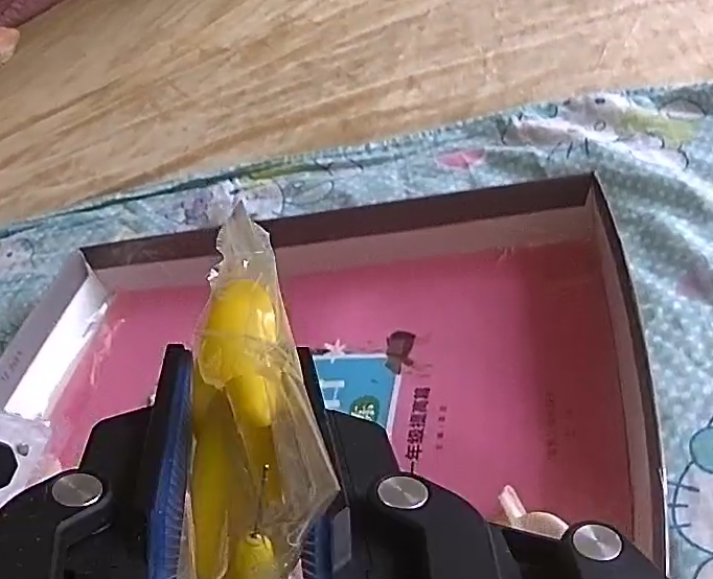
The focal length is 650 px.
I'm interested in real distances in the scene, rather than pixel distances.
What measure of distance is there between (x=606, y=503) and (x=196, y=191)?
34.8cm

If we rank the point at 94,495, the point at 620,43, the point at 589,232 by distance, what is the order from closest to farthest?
1. the point at 94,495
2. the point at 589,232
3. the point at 620,43

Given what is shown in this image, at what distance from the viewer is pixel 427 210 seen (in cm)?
31.5

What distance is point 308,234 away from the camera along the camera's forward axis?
33.5 cm

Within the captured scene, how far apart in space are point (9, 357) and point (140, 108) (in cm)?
36.9

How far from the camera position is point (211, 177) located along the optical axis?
1.463 feet

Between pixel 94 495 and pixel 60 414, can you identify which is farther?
pixel 60 414

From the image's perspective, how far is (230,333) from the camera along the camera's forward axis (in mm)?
106

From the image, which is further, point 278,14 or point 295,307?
point 278,14

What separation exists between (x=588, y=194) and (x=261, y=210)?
205 millimetres

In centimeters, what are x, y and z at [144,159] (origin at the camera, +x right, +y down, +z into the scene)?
(-18.0, -11.0, 51.9)

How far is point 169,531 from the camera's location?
0.245ft

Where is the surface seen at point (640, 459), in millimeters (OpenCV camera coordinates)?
(100, 61, 204)

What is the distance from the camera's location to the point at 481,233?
31.5 cm

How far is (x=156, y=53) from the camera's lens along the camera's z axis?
29.08 inches

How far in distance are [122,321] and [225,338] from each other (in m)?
0.28

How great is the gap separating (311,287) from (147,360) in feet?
0.32

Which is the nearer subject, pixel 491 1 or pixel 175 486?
pixel 175 486

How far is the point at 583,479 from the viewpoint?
0.22 metres

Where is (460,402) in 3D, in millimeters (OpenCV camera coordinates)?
(44, 47, 261)

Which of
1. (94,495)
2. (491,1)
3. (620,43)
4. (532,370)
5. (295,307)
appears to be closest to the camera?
(94,495)

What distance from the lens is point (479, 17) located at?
21.66 inches
